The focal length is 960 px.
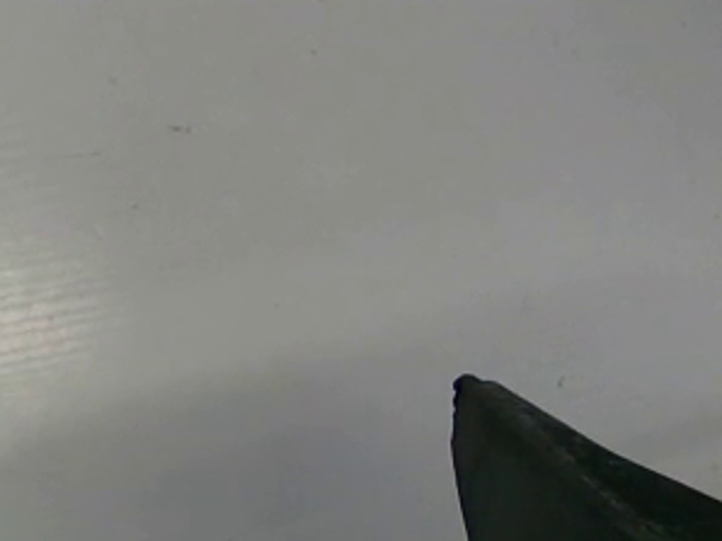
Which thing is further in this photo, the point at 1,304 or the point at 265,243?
the point at 265,243

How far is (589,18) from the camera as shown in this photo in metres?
0.41

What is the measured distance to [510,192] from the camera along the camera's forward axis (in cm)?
38.9

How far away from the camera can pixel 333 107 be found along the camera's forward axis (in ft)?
1.22

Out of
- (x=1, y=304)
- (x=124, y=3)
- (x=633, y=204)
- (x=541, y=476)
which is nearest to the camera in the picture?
(x=541, y=476)

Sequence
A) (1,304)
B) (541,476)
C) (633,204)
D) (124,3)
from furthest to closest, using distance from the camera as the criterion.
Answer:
(633,204) > (124,3) > (1,304) > (541,476)

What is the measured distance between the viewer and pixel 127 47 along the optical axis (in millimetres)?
352

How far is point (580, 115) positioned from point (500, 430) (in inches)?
11.65

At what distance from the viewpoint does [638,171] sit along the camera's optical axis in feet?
1.34

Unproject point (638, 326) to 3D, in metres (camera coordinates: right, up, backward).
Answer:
(0.109, -0.022, -0.399)

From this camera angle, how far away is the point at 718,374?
0.41 meters

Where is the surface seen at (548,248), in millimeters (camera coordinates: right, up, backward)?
(73, 9, -392)

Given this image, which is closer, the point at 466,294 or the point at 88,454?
the point at 88,454

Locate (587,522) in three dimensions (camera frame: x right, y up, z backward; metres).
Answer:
(0.022, -0.025, -0.098)

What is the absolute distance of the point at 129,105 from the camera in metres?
0.35

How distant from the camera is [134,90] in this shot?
351 millimetres

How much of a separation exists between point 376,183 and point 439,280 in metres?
0.04

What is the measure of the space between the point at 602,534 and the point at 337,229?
0.28 metres

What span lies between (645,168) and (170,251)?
198mm

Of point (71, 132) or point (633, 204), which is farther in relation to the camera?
point (633, 204)

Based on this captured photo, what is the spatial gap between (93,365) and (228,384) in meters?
0.05

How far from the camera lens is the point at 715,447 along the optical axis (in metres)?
0.40

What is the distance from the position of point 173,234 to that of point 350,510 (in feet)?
0.40
